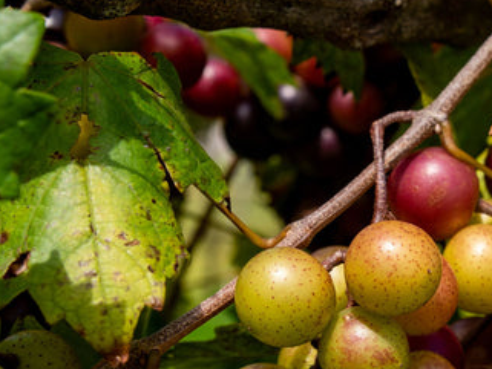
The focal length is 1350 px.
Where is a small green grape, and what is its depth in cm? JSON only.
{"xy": [284, 296], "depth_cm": 25.9}
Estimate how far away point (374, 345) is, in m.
0.267
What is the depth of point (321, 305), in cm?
26.3
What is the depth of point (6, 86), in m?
0.241
